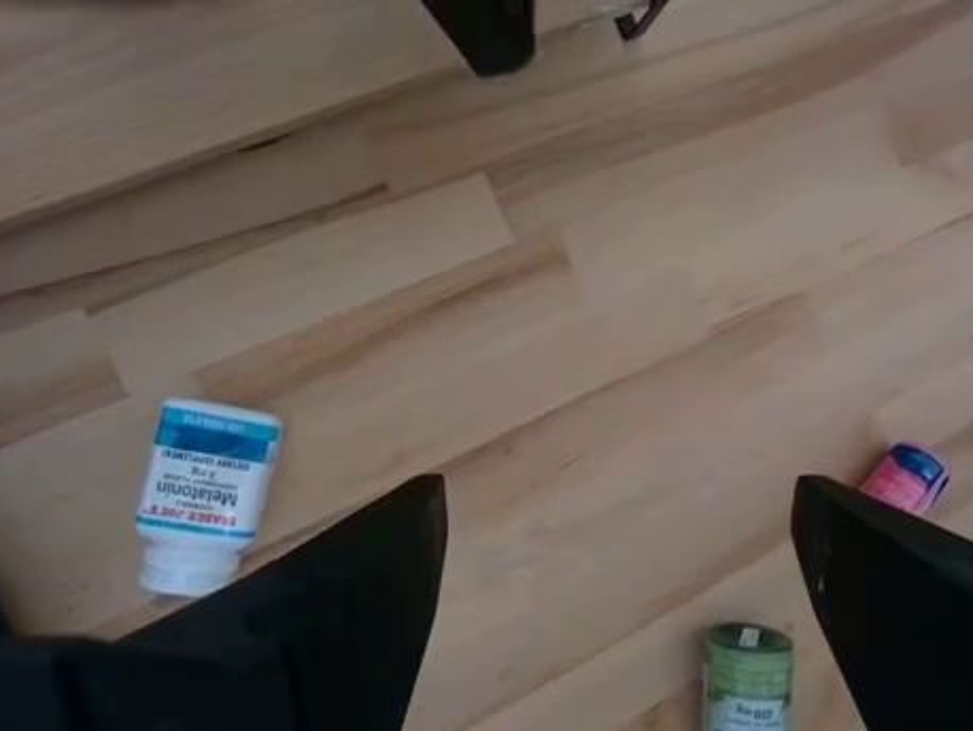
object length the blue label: 85mm
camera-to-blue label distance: 299mm
